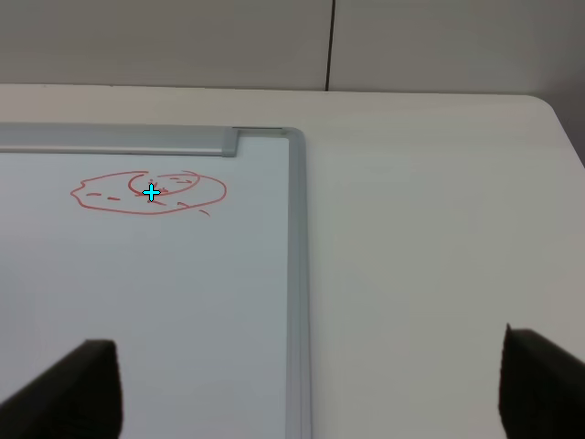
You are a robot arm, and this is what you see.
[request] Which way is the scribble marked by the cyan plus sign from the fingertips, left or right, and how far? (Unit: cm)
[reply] 15cm to the left
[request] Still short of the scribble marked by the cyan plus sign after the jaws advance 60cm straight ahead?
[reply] No
